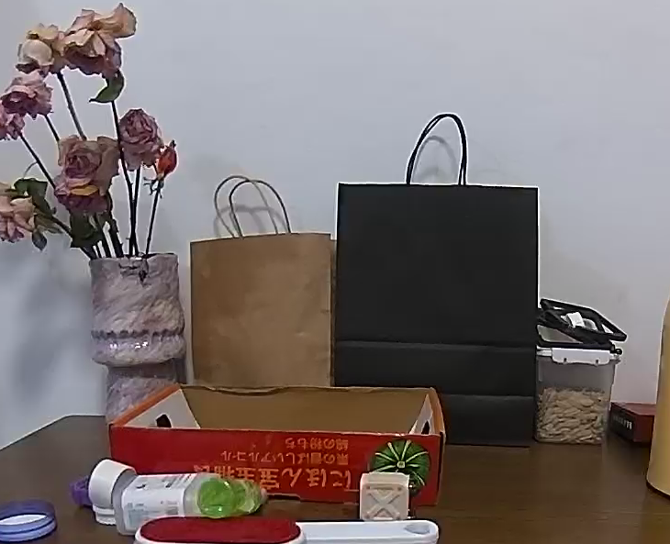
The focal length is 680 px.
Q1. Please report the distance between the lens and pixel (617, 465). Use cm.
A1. approximately 74.7cm

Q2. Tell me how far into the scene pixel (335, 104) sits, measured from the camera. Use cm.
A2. approximately 98.3cm

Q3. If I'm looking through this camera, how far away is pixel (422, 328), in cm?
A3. approximately 86.1cm

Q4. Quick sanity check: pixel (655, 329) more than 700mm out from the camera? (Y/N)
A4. Y

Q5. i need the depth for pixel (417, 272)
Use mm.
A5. approximately 865mm

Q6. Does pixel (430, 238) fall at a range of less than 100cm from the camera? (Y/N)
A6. Y

